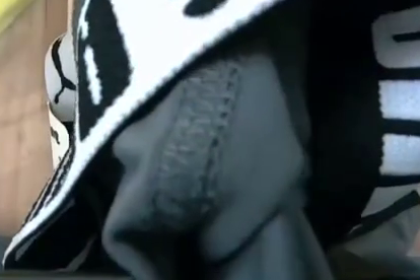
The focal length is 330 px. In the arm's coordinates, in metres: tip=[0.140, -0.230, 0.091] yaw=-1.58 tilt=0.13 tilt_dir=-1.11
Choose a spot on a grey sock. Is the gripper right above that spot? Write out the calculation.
Grey sock: at (213, 197)
Going straight down, the gripper lands at: (184, 133)
Offset right in the image ≈ -0.009 m (measured parallel to the ground, though from here the point appears right of the landing spot)
Offset up in the image ≈ 0.024 m (measured parallel to the ground, though from here the point appears below the landing spot)
Image right, in the arm's axes = (cos(yaw), sin(yaw)) = (cos(-1.58), sin(-1.58)) = (-0.009, -1.000)
Image up, in the arm's axes = (-sin(yaw), cos(yaw)) = (1.000, -0.009)
Move = offset right × image right + offset up × image up = -0.009 × (-0.009, -1.000) + 0.024 × (1.000, -0.009) = (0.024, 0.009) m
New position = tip + move = (0.140, -0.230) + (0.024, 0.009) = (0.164, -0.221) m
Distance to move = √(0.024² + 0.009²) = 0.026 m
Lined up (within 0.02 m)? 0.026 ≥ 0.02, so no
